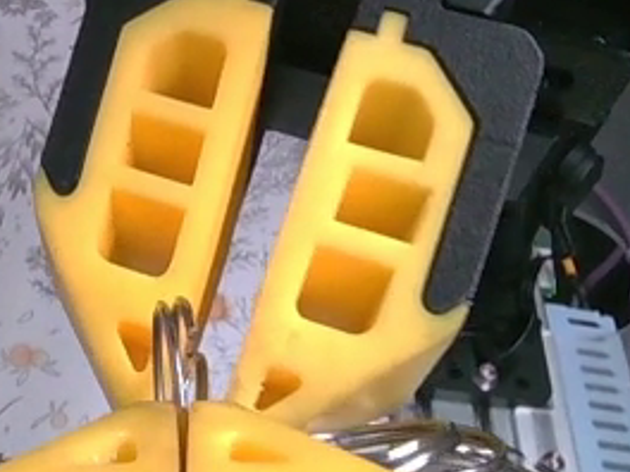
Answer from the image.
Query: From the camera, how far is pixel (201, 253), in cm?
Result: 12.3 centimetres
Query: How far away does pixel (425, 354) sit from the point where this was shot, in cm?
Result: 12.4 centimetres
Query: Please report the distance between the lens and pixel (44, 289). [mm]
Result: 508 millimetres
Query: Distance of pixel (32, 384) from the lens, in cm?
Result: 46.9 centimetres
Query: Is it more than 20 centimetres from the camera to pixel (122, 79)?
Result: no
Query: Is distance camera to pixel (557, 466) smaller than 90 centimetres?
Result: yes
